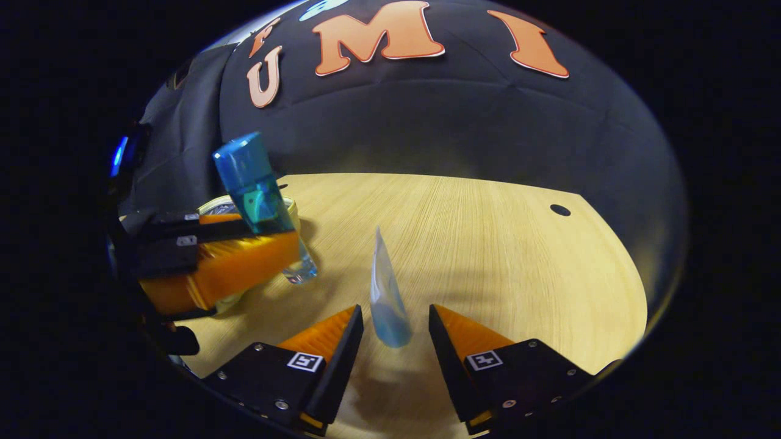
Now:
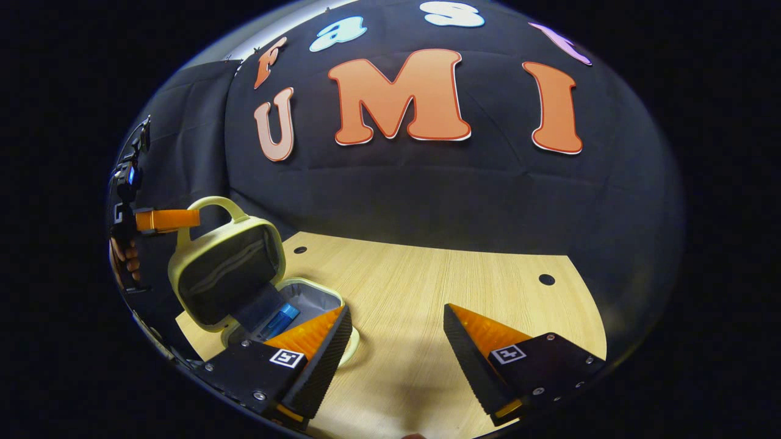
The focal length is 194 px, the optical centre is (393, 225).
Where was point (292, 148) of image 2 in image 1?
[277, 91]
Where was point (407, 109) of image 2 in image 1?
[381, 39]
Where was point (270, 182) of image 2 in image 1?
[257, 127]
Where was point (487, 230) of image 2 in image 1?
[480, 149]
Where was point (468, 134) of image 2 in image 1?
[442, 51]
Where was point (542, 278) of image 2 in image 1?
[554, 208]
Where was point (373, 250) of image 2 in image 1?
[354, 181]
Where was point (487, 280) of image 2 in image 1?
[485, 202]
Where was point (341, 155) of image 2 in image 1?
[321, 85]
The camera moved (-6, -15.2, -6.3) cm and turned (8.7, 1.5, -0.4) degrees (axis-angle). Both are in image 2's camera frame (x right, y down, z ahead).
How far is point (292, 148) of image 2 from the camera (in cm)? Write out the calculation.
Same point in image 1: (277, 91)
Lens distortion: too large to triangulate
Estimated depth ≈ 52.6 cm
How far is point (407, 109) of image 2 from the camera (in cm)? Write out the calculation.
Same point in image 1: (381, 39)
Lens distortion: too large to triangulate
Estimated depth ≈ 36.1 cm
